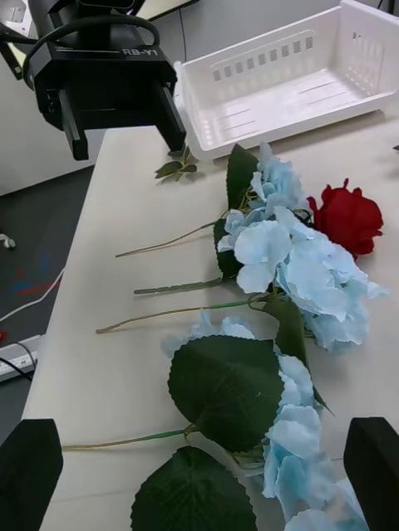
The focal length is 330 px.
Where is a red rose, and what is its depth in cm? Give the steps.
Position in the image: (353, 221)
Edges: (322, 195), (373, 237)
Size in the image = sqrt((373 - 322)^2 + (237 - 195)^2) = 66 px
Real size: about 7.4 cm
Depth = focal length * real size / size in the image = 330 * 7.4 / 66 = 37.0 cm
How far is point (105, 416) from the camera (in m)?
0.336
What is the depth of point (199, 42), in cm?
191.7
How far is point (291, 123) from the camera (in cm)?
54.1
